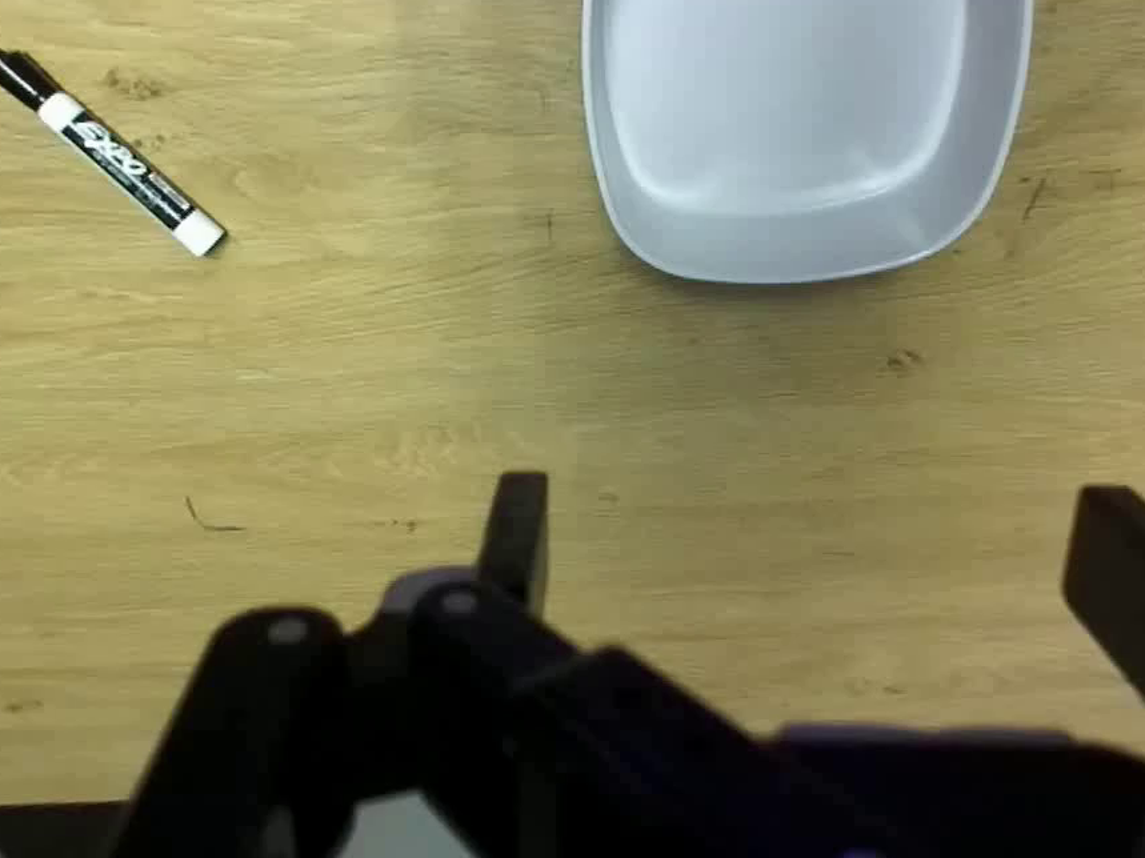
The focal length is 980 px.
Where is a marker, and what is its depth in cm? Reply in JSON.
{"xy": [107, 156], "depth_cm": 46.8}
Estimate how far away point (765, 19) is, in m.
0.434
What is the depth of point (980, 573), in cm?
61.9
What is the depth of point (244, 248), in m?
0.498
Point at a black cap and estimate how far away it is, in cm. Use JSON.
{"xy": [21, 79], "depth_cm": 44.8}
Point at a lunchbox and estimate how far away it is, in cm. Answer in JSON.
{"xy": [799, 89], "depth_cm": 45.0}
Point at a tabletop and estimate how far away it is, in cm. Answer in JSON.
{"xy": [345, 381], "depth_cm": 54.3}
